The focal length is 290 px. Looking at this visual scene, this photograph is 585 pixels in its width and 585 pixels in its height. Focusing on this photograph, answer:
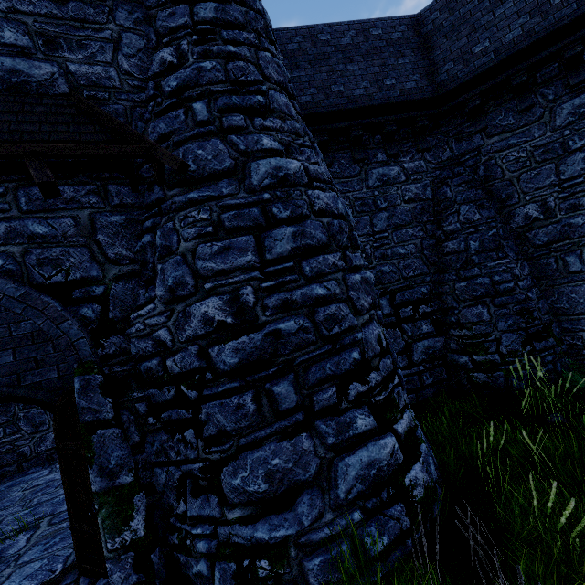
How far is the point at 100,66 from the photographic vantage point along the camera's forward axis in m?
4.38

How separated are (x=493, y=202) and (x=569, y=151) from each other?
1.83m

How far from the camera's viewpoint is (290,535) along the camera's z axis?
3.22 m

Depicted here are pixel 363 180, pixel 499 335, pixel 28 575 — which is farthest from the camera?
pixel 363 180

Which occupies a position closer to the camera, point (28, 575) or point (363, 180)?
point (28, 575)

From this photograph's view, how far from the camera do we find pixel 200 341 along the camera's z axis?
3.63 m

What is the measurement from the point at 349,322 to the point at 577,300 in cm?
708

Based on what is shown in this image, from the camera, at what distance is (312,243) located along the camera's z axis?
408 centimetres

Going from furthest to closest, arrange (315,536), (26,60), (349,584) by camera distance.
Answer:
1. (26,60)
2. (315,536)
3. (349,584)

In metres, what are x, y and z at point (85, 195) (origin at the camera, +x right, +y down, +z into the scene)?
(-2.87, -1.35, 4.06)

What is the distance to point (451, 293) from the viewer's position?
25.4 ft

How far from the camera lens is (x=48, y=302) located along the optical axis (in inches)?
144

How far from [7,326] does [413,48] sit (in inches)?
446

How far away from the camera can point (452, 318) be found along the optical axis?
7730 millimetres

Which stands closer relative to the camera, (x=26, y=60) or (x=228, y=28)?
(x=26, y=60)

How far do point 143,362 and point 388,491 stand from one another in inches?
141

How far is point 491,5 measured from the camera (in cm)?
739

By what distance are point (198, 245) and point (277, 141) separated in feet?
7.04

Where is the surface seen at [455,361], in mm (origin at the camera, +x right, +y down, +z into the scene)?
(4295, 1817, 7699)

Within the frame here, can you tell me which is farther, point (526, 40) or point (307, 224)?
point (526, 40)

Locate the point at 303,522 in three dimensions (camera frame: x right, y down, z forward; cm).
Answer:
(13, 260, 331)

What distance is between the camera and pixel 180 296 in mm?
3650

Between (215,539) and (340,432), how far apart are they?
1890 mm
